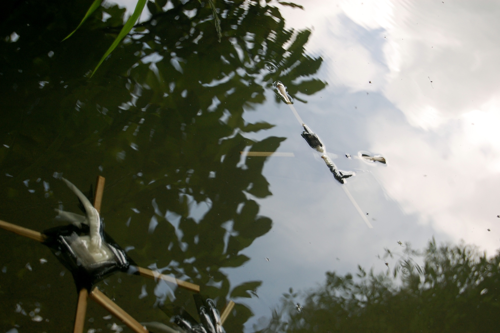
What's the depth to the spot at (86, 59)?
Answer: 59.9 cm.
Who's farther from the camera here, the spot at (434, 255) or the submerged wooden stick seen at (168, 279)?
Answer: The spot at (434, 255).
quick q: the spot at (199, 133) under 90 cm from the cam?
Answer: Yes.
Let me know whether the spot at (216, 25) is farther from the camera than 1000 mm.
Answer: No.
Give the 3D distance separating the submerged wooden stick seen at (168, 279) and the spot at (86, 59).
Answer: 35.7 cm.
